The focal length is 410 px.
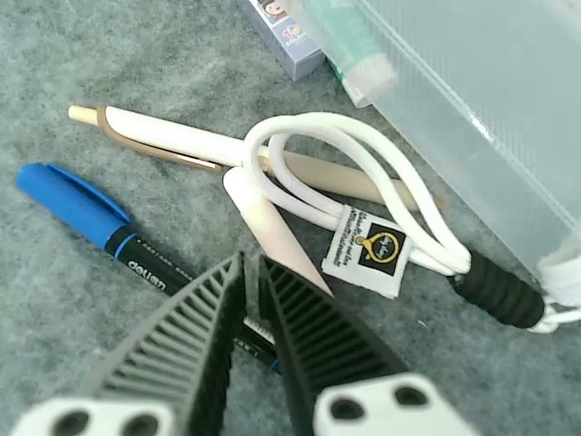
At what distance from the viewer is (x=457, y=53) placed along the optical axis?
152 mm

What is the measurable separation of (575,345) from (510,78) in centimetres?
10.4

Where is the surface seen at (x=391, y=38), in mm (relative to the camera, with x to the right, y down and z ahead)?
(38, -68, 154)

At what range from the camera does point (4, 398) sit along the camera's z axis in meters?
0.138

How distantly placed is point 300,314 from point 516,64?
125 mm

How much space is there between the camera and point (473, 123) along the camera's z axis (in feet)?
0.483

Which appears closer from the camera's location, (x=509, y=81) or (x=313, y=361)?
(x=313, y=361)

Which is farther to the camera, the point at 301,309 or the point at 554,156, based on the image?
the point at 554,156

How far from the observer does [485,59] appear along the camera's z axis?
0.501 feet

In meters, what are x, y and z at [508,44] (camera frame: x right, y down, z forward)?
(0.082, -0.065, 0.153)

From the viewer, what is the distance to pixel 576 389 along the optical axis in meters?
0.154

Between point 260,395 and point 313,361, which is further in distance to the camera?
point 260,395

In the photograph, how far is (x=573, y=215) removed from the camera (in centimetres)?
14.2

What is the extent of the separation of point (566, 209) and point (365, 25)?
0.322 ft

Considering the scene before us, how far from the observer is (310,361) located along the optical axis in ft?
0.291

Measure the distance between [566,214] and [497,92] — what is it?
0.050 meters

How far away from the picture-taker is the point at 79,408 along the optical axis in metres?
0.073
